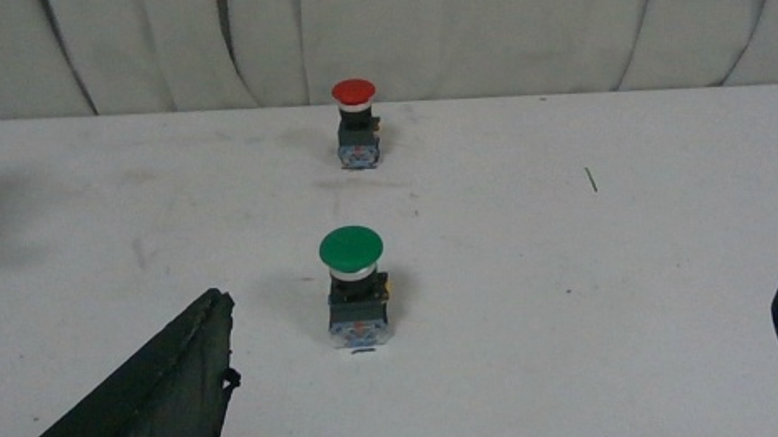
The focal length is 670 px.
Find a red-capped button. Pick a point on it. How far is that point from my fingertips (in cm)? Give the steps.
Where the fingertips would meet: at (474, 291), depth: about 10.0 cm
Red-capped button: at (357, 91), depth: about 58.0 cm
Forward = object depth - fingertip depth = 58.0 - 10.0 = 48.0 cm
Right of the fingertips: about -6.5 cm
Down from the fingertips: about -6.7 cm
Total distance = sqrt(forward^2 + right^2 + down^2) = sqrt(48.0^2 + (-6.5)^2 + (-6.7)^2) = 48.9 cm
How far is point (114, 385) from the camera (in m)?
0.081
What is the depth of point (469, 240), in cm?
51.9
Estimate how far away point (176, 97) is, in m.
0.695
